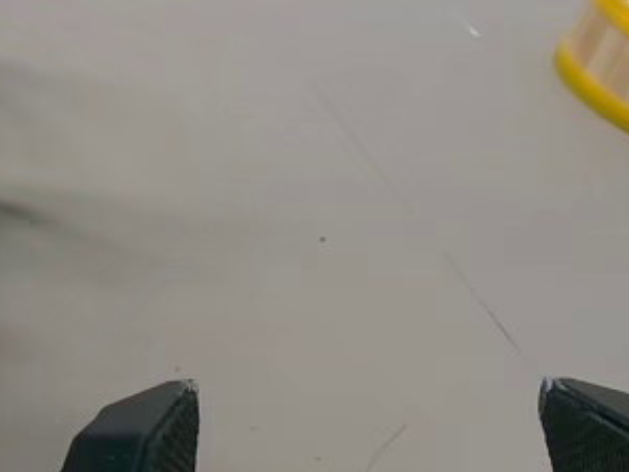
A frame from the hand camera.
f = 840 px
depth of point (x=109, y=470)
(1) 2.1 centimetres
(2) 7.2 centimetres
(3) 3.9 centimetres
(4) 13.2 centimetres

2

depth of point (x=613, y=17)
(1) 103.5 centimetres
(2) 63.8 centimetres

2

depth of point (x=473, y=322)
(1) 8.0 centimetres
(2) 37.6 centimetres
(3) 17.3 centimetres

2

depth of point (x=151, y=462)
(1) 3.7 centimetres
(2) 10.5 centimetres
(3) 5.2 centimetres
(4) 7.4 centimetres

4

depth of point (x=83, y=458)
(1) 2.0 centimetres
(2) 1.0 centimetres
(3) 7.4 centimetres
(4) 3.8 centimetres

3

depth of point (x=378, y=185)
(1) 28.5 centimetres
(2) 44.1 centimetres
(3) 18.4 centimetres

2

